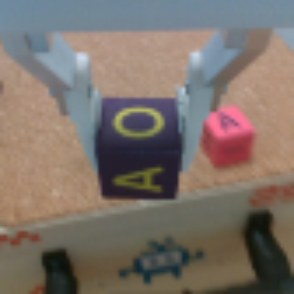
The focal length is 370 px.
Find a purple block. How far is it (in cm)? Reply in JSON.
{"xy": [138, 148], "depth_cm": 16.3}
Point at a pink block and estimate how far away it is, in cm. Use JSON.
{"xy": [229, 138], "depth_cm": 30.3}
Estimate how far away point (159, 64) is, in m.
0.44
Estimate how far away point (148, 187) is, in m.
0.18
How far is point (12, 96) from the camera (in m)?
0.40
